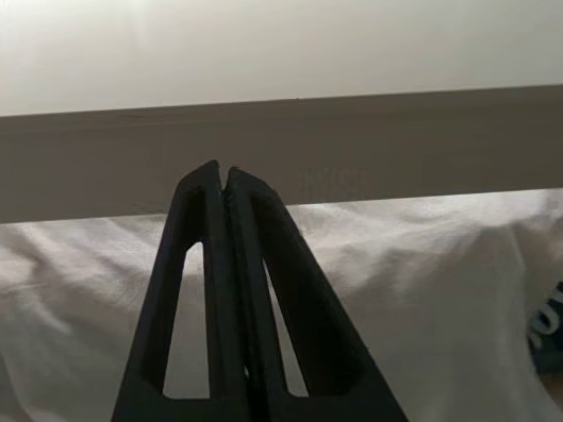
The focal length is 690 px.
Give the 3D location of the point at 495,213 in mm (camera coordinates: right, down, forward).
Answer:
(224, 2, 789)

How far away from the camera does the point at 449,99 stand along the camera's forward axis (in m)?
0.479

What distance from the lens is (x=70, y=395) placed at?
769mm

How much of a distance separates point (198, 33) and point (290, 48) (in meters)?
0.070

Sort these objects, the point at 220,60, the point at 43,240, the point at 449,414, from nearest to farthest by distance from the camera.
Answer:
the point at 220,60
the point at 43,240
the point at 449,414

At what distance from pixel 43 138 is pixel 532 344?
66.9 centimetres

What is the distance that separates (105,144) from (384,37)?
0.217m

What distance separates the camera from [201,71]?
47.4 centimetres

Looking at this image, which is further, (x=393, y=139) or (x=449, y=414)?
(x=449, y=414)

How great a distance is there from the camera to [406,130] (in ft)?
1.613

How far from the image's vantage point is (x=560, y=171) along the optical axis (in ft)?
1.807

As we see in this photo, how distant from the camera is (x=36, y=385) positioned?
0.757 metres

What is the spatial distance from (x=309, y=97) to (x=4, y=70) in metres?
0.211

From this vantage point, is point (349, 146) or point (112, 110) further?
point (349, 146)

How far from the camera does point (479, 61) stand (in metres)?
0.502

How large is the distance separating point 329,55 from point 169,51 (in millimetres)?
112

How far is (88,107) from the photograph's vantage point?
0.434 m

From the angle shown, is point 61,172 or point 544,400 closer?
point 61,172

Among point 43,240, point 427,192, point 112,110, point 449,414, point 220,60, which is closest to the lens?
point 112,110

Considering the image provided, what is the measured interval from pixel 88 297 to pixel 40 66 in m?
0.343

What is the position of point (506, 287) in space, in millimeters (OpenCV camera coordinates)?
(238, 83, 797)

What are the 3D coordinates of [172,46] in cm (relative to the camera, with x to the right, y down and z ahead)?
(-7.9, -12.0, 49.6)

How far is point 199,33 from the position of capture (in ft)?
1.684
